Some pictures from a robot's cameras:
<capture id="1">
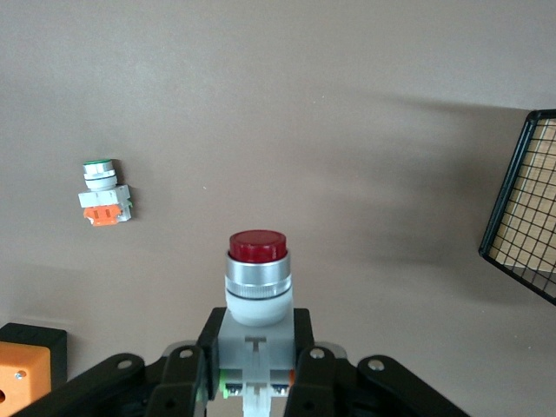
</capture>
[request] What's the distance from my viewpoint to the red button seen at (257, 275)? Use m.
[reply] 0.131
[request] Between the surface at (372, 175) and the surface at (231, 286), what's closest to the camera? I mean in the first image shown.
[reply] surface at (231, 286)
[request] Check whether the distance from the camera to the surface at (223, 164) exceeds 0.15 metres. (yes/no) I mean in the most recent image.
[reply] yes
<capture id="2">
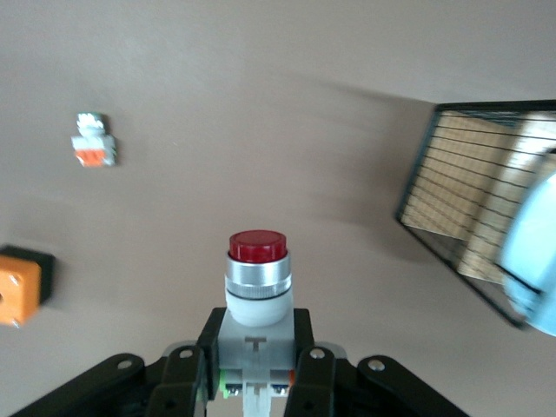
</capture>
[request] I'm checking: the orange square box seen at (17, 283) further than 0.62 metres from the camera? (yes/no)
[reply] no
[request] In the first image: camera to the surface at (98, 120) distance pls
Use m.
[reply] 0.331
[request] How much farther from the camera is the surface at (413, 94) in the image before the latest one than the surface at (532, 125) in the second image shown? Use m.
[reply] 0.053
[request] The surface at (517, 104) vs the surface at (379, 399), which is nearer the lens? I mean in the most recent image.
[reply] surface at (379, 399)
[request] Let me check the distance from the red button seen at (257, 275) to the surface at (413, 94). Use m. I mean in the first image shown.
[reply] 0.277
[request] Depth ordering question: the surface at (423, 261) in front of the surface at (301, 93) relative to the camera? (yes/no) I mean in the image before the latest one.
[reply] no
